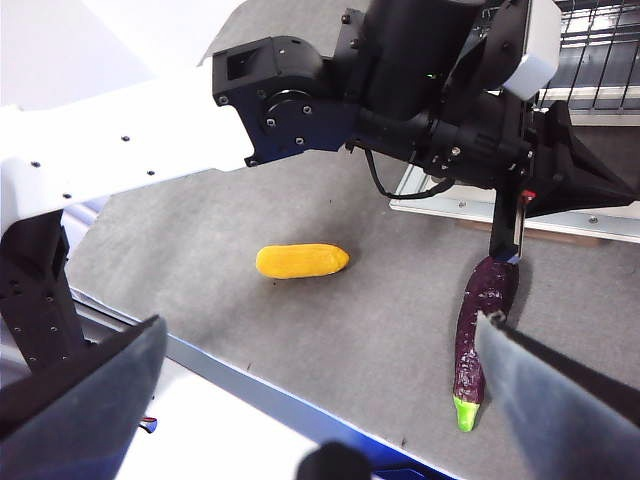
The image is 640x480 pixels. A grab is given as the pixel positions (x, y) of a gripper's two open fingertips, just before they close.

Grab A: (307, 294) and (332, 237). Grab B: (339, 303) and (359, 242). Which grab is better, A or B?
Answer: A

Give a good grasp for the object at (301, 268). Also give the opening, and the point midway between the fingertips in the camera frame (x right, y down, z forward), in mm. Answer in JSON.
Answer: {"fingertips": [[284, 293], [304, 241]], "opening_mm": 76, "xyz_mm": [-44, 37, 593]}

